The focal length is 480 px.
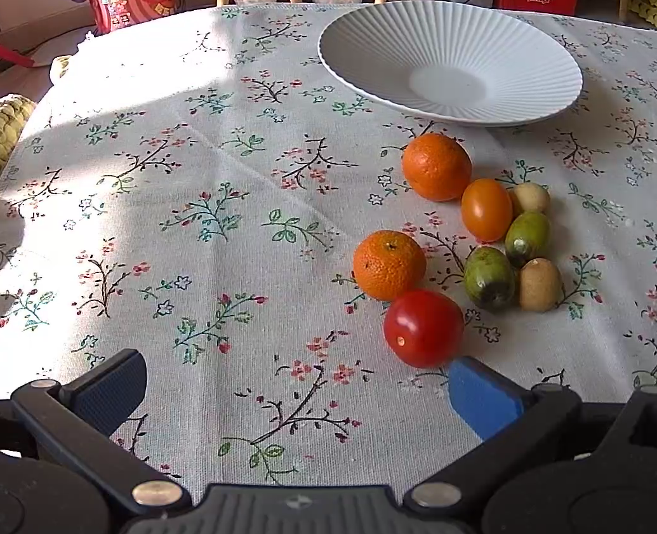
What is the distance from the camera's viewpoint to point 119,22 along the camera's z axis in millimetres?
1089

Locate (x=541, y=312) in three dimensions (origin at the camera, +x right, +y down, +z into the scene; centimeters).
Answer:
(11.2, 2.5, 23.1)

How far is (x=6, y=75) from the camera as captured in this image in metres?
1.162

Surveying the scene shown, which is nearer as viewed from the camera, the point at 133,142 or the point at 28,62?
the point at 133,142

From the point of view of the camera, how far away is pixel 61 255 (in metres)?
0.263

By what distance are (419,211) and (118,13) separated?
3.928ft

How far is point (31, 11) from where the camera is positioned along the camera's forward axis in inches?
48.20

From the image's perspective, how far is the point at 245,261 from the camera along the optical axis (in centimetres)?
26.1

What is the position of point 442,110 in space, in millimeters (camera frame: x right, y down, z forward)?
(82, -110, 316)

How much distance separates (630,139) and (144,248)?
38.4cm

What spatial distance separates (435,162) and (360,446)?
0.160 meters

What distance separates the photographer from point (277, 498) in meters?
0.061

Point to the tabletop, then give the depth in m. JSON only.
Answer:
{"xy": [199, 169], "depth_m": 0.310}

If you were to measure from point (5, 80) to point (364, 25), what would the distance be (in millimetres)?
1356

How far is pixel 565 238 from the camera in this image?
10.25 inches

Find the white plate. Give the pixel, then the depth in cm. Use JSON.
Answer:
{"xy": [446, 68], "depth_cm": 37.7}

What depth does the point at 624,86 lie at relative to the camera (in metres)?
0.385

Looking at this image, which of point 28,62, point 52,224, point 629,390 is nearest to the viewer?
point 629,390

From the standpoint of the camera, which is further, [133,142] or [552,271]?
[133,142]
